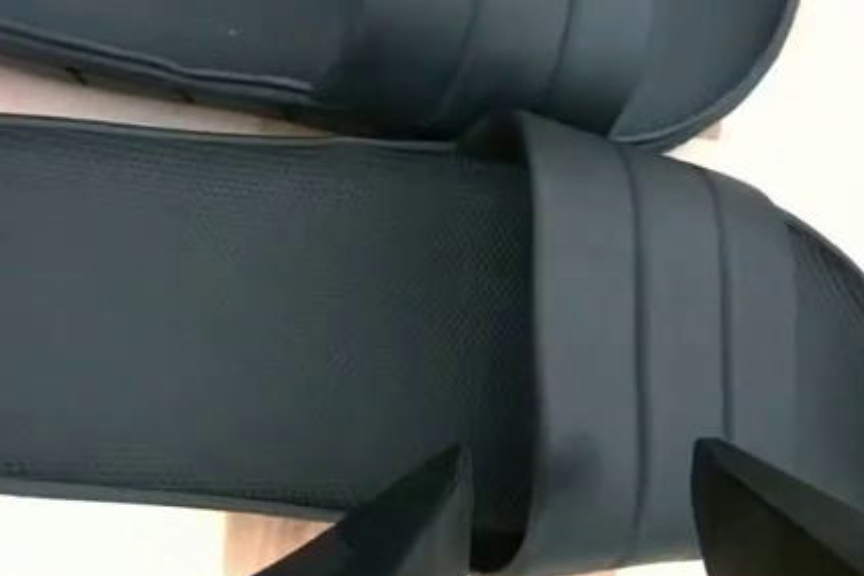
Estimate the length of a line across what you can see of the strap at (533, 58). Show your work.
Actual span ≈ 7.0 cm
Opposite edges: (342, 58), (644, 58)
Span in the image = 644 − 342 = 302 px
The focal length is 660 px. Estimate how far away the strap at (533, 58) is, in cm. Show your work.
Depth = focal length × actual span / span in the image = 660 × 7.0 / 302 = 15.3 cm
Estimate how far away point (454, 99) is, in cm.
14.8
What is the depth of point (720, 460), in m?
0.095
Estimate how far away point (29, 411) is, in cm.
13.4
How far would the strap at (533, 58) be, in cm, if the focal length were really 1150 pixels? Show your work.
Depth = focal length × actual span / span in the image = 1150 × 7.0 / 302 = 26.7 cm
